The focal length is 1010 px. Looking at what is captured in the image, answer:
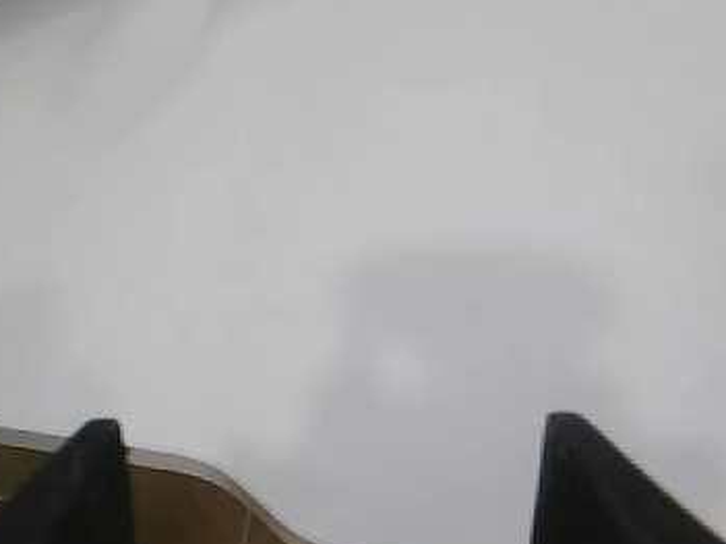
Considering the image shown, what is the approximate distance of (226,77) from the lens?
18.48 inches

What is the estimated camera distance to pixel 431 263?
0.411 m

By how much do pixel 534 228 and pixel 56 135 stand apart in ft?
0.698

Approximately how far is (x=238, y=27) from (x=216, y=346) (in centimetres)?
17.7

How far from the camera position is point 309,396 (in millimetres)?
377

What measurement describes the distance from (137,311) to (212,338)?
0.107 ft

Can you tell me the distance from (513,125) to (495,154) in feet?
0.063

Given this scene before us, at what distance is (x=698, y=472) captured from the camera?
0.362 m

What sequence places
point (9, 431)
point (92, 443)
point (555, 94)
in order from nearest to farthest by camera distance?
point (92, 443) → point (9, 431) → point (555, 94)

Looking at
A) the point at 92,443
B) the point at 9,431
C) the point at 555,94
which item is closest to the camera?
the point at 92,443

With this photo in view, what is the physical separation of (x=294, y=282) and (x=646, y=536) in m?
0.319

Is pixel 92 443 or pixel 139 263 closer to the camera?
pixel 92 443

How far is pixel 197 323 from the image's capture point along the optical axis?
1.295 ft

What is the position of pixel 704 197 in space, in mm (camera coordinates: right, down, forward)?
(143, -31, 432)

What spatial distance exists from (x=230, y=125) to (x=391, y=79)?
0.078 meters

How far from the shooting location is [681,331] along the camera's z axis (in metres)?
0.394

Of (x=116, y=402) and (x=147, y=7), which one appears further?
(x=147, y=7)

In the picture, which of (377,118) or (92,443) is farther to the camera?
(377,118)

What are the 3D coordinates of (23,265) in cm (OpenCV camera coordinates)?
(-13.7, -0.3, 40.9)

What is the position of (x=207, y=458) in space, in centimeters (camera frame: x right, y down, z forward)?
(-5.6, 6.7, 36.3)

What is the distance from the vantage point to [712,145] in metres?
0.448

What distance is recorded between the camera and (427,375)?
15.07 inches

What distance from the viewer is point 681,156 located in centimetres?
44.5
